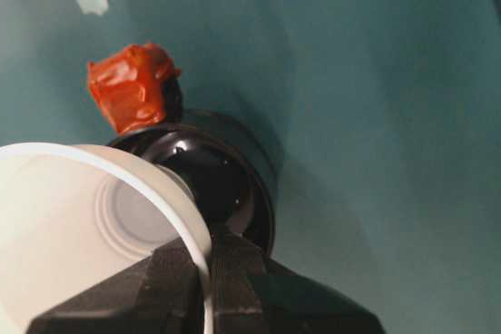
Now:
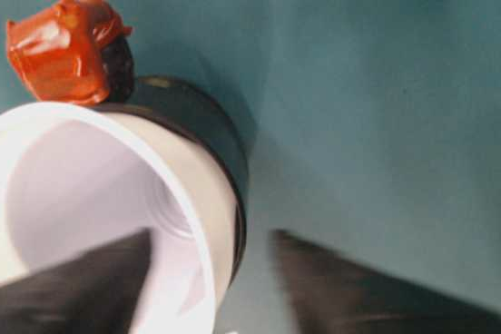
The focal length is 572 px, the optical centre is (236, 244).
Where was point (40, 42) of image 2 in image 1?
[114, 76]
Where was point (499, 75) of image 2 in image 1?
[491, 104]
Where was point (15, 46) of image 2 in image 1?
[95, 80]
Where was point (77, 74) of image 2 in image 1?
[142, 100]
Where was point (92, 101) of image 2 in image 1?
[152, 121]
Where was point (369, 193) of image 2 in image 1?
[384, 209]
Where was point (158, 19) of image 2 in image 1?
[202, 64]
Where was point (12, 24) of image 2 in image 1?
[92, 64]
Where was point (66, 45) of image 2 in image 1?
[134, 79]
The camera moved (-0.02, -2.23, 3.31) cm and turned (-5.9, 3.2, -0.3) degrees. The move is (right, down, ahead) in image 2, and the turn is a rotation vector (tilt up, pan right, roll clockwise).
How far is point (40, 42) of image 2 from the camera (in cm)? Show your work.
In image 1: (114, 76)
Lens distortion: small
Corrected for the turn = (114, 76) rotated by (5.9, -3.2, 0.3) degrees = (76, 6)
Disparity in x = 76 - 40 = 36 px
Pixels from centre = 76 - 236 = -160 px
Depth = (focal length × move right - pixels from centre × move ahead) / disparity = (572 × (-0.02) - (-160) × 3.31) / 36 = (-11.44 - (-529.6)) / 36 = 518.16 / 36 = 14.4 cm
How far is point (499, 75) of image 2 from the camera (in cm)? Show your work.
In image 1: (491, 104)
Lens distortion: small
Corrected for the turn = (491, 104) rotated by (5.9, -3.2, 0.3) degrees = (462, 45)
Disparity in x = 462 - 499 = -37 px
Pixels from centre = 462 - 236 = 226 px
Depth = (focal length × move right - pixels from centre × move ahead) / disparity = (572 × (-0.02) - 226 × 3.31) / (-37) = (-11.44 - 748.06) / (-37) = -759.5 / (-37) = 20.5 cm
